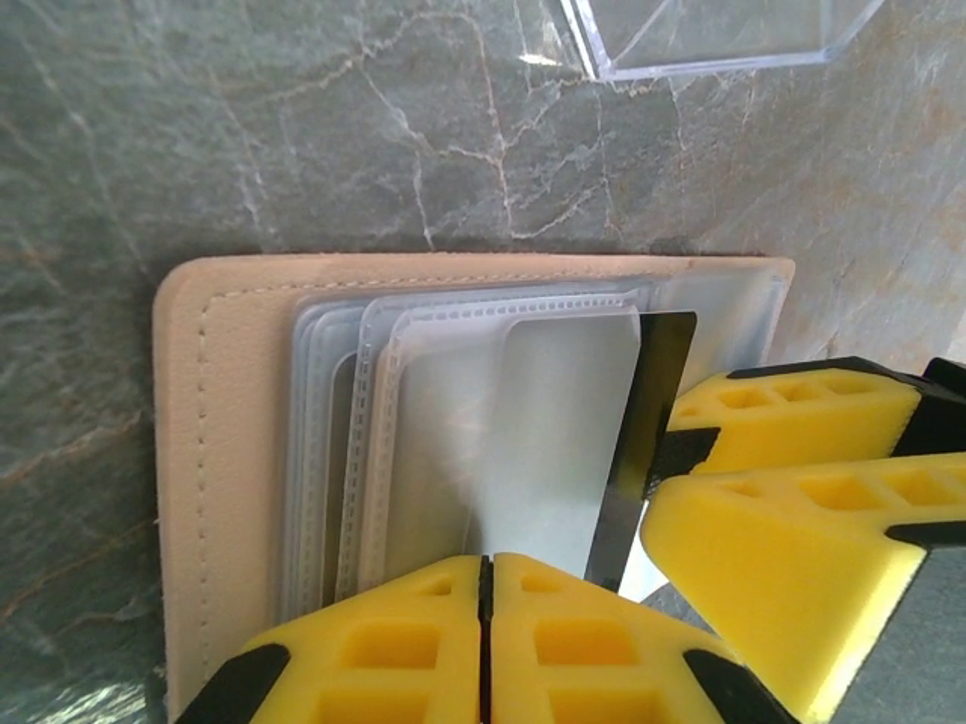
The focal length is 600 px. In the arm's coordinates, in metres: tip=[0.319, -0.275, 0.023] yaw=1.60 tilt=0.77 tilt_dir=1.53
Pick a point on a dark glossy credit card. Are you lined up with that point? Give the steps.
Dark glossy credit card: pixel (652, 408)
Where the gripper would land, going straight down: (454, 559)
Error right in the image ≈ 0.057 m
Error up in the image ≈ 0.004 m
Image right, in the arm's axes = (cos(yaw), sin(yaw)) = (cos(1.60), sin(1.60)) = (-0.029, 1.000)
Image up, in the arm's axes = (-sin(yaw), cos(yaw)) = (-1.000, -0.029)
Move = error right · image right + error up · image up = 0.057 · (-0.029, 1.000) + 0.004 · (-1.000, -0.029) = (-0.006, 0.057) m
Goal = tip + move = (0.319, -0.275) + (-0.006, 0.057) = (0.313, -0.218) m
Length of the move = √((-0.006)² + 0.057²) = 0.057 m
Lined up (within 0.02 m)? 0.057 ≥ 0.02, so no
